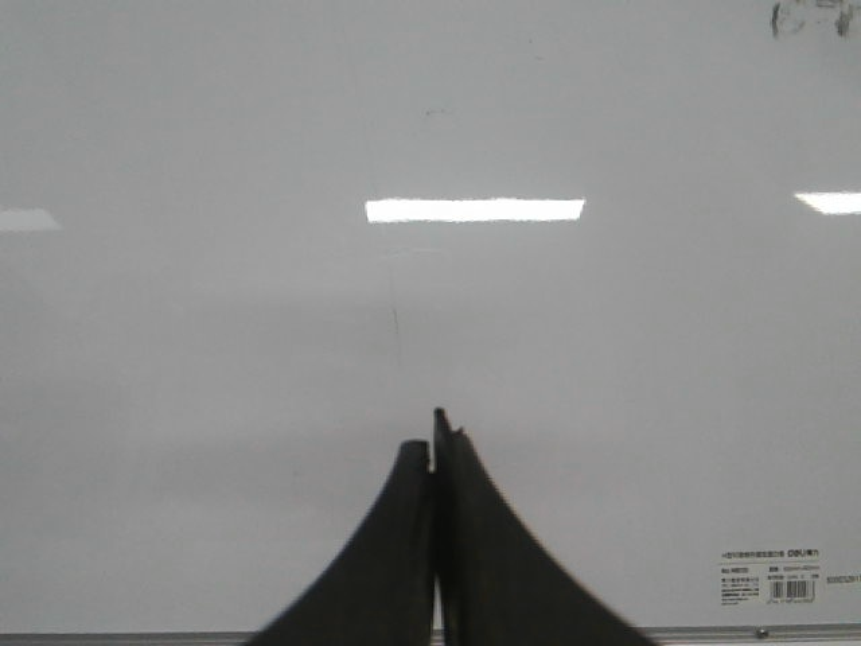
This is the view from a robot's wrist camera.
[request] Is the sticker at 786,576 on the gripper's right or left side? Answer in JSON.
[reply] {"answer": "right"}
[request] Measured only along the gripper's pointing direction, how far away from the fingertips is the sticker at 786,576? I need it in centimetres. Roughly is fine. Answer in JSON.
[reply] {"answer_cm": 17}
